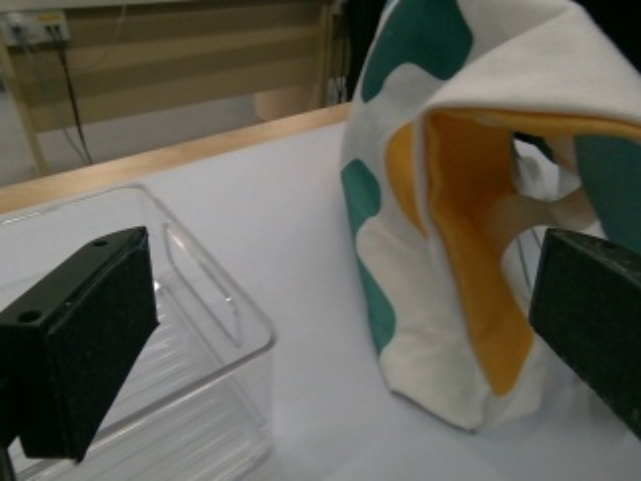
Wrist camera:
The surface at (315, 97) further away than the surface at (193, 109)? no
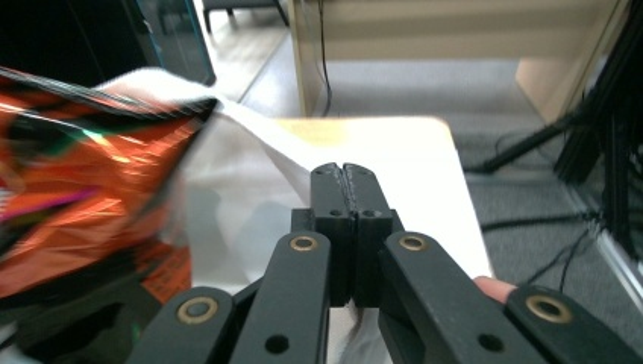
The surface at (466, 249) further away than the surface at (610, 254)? no
